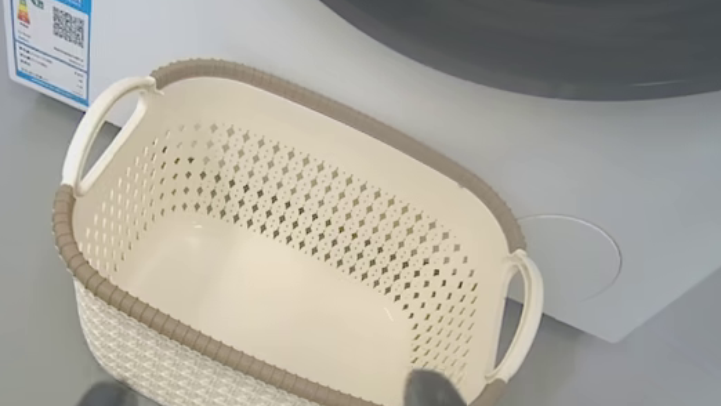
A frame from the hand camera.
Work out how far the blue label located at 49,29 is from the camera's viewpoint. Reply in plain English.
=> From the lens, the blue label located at 49,29 is about 48.7 cm away.
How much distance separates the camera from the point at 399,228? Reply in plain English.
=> The point at 399,228 appears at a camera distance of 51.5 cm.
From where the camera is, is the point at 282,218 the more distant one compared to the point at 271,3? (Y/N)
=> Y
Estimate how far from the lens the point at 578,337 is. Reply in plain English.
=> The image puts the point at 578,337 at a depth of 60.2 cm.
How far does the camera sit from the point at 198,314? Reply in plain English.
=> The point at 198,314 has a depth from the camera of 48.0 cm.
